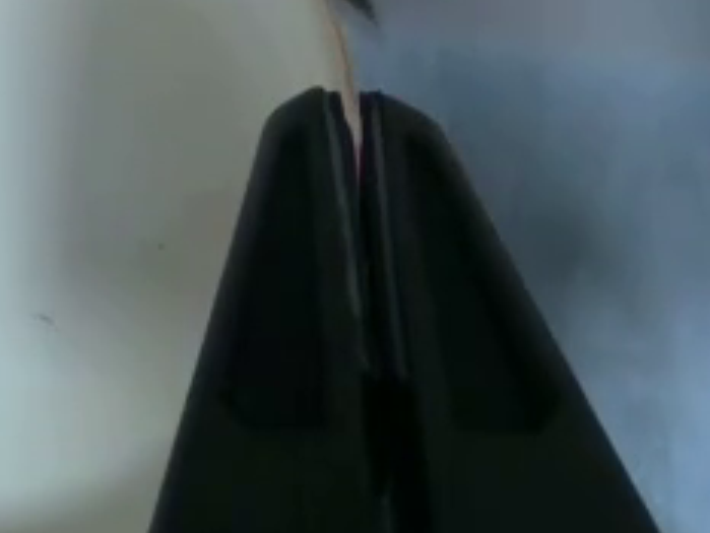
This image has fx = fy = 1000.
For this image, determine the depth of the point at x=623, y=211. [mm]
882 mm
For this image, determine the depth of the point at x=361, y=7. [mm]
793 mm
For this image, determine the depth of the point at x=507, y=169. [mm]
907 mm
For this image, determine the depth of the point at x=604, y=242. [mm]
890 mm
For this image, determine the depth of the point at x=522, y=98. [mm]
897 mm
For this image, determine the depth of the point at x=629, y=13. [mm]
732 mm
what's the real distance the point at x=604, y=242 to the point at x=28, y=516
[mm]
772 mm
